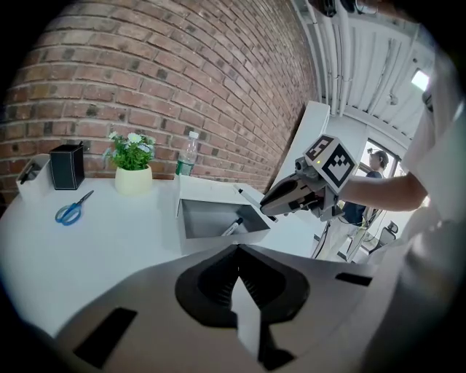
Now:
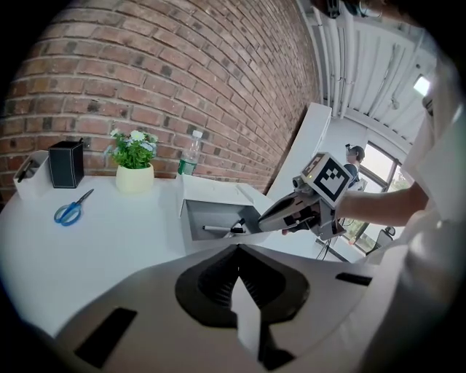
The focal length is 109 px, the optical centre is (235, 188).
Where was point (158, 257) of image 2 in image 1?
[154, 256]
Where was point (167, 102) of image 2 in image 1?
[164, 104]
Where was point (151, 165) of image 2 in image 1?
[149, 167]
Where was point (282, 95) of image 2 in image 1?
[279, 94]
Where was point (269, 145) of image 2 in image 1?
[268, 144]
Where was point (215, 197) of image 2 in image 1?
[212, 196]
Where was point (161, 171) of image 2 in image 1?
[160, 173]
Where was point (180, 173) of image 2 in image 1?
[177, 174]
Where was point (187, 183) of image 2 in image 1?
[183, 182]
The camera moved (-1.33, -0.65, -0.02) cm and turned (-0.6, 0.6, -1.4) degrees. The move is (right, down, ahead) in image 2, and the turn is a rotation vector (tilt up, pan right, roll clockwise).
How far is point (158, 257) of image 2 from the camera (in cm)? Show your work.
Match in image 1: (154, 256)
Lens distortion: too large to triangulate
Estimated depth ≈ 16.1 cm
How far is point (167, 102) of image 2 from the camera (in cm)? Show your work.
Match in image 1: (164, 104)
Lens distortion: too large to triangulate
Estimated depth ≈ 30.0 cm
